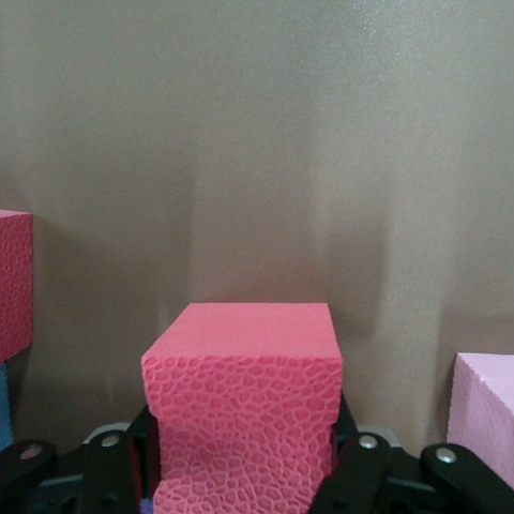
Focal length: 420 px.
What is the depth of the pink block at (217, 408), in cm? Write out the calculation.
Actual size ≈ 5.8 cm
Edges: (150, 408), (337, 408)
Size in the image = 337 - 150 = 187 px
Depth = focal length · actual size / size in the image = 420 · 5.8 / 187 = 13.0 cm
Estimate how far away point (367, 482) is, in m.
0.091
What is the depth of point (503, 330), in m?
0.176
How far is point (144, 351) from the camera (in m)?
0.185
